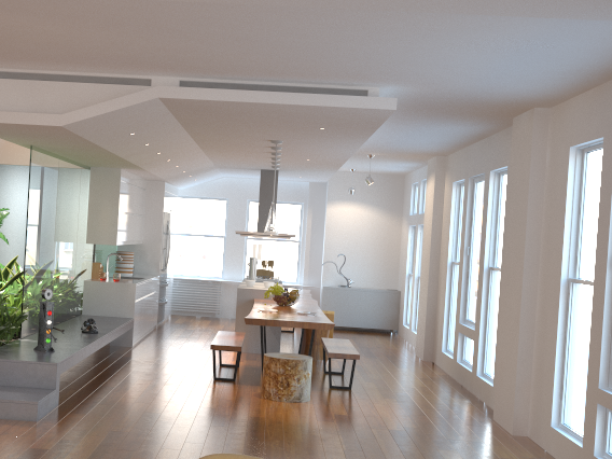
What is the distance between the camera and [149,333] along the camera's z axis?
541 inches

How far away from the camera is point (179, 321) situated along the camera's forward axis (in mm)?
15863

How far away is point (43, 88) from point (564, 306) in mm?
4336

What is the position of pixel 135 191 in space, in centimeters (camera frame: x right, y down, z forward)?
(-241, -54, 1335)

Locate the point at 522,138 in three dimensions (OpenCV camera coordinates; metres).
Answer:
(1.83, -0.78, 8.42)

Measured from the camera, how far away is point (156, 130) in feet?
29.3

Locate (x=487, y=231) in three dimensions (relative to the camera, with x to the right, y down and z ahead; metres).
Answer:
(1.87, 0.02, 10.13)

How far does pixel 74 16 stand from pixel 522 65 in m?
2.83

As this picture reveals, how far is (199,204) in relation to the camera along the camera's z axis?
56.7ft

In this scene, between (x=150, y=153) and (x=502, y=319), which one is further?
(x=150, y=153)

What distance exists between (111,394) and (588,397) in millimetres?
4106

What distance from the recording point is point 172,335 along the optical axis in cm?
1367

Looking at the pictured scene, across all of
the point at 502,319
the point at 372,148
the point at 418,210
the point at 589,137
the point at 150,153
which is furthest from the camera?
the point at 418,210

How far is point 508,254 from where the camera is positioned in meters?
8.62

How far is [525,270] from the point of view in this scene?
808 centimetres

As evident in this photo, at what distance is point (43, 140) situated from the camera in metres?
8.55

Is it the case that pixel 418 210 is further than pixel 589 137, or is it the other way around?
pixel 418 210

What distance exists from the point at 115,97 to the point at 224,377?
12.4 ft

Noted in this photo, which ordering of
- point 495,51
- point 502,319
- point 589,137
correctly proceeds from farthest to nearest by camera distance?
point 502,319 → point 589,137 → point 495,51

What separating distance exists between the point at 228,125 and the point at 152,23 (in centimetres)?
342

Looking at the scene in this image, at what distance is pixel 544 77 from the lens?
21.9ft

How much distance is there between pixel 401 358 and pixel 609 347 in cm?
654

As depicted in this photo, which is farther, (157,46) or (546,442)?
(546,442)
